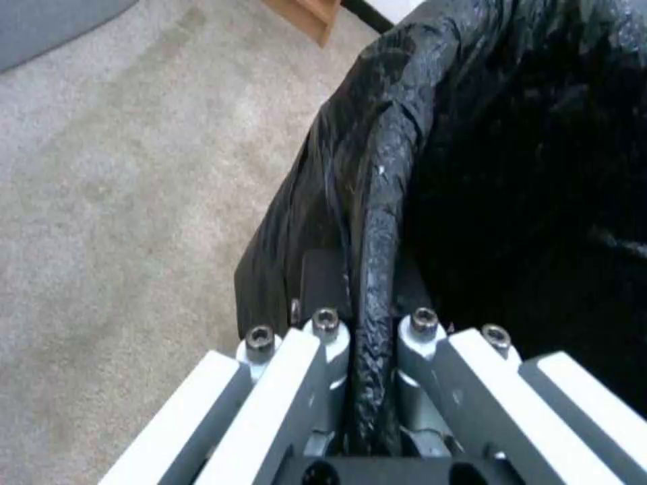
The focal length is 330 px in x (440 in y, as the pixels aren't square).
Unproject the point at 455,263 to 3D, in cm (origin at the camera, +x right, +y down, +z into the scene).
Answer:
(9.7, 1.2, 24.3)

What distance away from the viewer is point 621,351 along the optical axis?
0.682 feet

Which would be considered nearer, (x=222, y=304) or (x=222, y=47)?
(x=222, y=304)

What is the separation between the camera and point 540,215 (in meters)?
0.211

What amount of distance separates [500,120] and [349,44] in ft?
3.270

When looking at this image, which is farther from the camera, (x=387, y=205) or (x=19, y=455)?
(x=19, y=455)

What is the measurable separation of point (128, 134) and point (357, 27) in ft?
2.890

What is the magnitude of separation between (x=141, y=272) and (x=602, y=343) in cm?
49.4

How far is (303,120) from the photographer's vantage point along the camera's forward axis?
77.6 centimetres

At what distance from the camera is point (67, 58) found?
55.6 cm

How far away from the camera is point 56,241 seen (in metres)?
0.421

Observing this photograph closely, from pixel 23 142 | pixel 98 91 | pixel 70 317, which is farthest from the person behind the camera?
pixel 98 91

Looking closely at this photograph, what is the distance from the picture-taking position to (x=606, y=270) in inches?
8.01

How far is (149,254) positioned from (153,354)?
11.3 centimetres

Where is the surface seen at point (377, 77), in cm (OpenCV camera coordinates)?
(1.9, -4.4, 11.6)

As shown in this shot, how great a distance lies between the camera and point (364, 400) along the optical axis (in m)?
0.085

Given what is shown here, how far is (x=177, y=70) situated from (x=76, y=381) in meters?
0.482

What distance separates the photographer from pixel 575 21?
5.84 inches

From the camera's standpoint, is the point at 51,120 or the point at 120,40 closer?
the point at 51,120

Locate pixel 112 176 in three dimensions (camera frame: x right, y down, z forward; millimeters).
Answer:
(-322, -75, 497)

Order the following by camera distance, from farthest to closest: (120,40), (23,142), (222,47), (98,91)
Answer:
(222,47) > (120,40) > (98,91) > (23,142)

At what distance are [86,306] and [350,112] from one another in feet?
1.389

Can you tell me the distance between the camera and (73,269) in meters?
0.415
